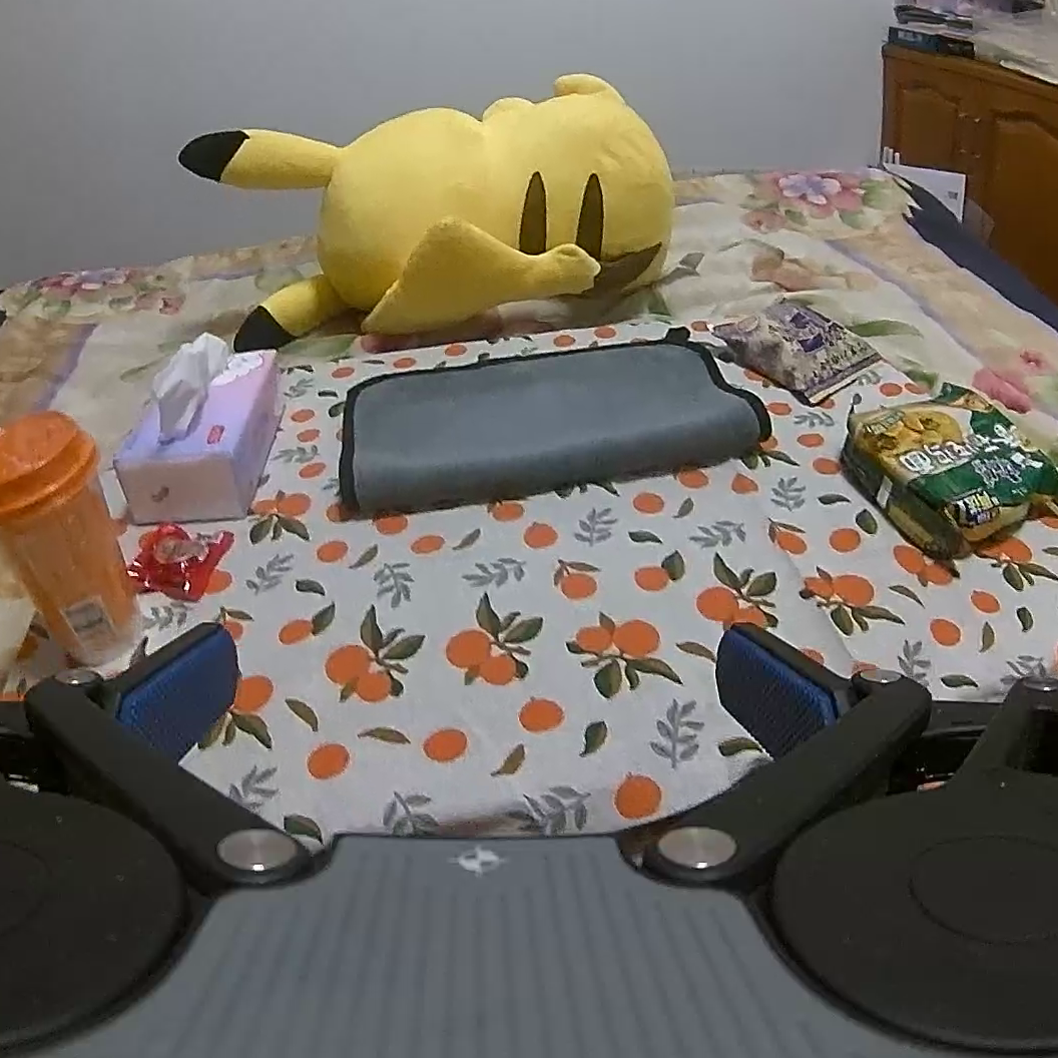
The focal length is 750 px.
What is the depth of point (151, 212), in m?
1.684
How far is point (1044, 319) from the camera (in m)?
0.719
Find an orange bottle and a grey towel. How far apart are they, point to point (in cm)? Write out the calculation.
Orange bottle: pixel (50, 531), depth: about 33.2 cm
Grey towel: pixel (546, 431), depth: about 53.1 cm
Offset in the image plane: about 27.0 cm
Depth offset = 53.1 - 33.2 = 19.9 cm
Distance = sqrt(offset in the image plane^2 + depth offset^2) = sqrt(27.0^2 + 19.9^2) = 33.5 cm
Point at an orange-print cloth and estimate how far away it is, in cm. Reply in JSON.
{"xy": [476, 646], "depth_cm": 39.0}
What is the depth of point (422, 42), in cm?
156.0
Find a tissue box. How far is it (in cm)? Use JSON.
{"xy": [200, 446], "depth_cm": 47.5}
